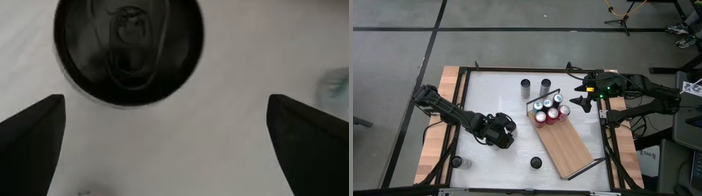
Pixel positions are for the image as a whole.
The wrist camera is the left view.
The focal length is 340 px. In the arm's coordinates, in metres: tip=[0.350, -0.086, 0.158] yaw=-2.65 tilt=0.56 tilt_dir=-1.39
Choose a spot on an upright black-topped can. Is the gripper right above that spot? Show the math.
Upright black-topped can: pixel (129, 30)
Spot straight below the gripper: (161, 107)
Offset right in the image ≈ -0.011 m
Offset up in the image ≈ 0.026 m
Image right, in the arm's axes = (cos(yaw), sin(yaw)) = (cos(-2.65), sin(-2.65)) = (-0.882, -0.472)
Image up, in the arm's axes = (-sin(yaw), cos(yaw)) = (0.472, -0.882)
Move = offset right × image right + offset up × image up = -0.011 × (-0.882, -0.472) + 0.026 × (0.472, -0.882) = (0.022, -0.018) m
Goal = tip + move = (0.350, -0.086) + (0.022, -0.018) = (0.372, -0.104) m
Distance to move = √(0.022² + (-0.018)²) = 0.028 m
Lined up (within 0.02 m)? 0.028 ≥ 0.02, so no
